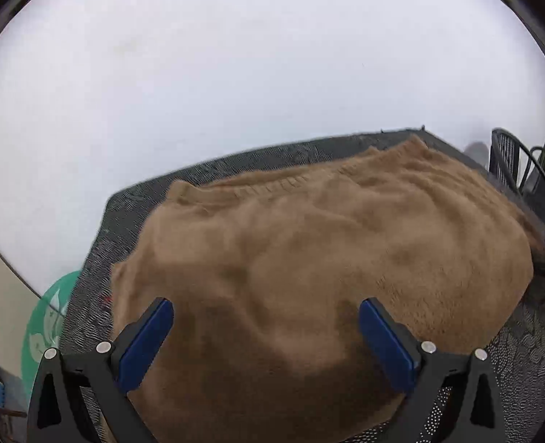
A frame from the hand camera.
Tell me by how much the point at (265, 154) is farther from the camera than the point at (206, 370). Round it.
About 23 centimetres further away.
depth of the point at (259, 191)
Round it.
24 centimetres from the camera.
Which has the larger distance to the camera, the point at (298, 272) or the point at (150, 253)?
Farther: the point at (150, 253)
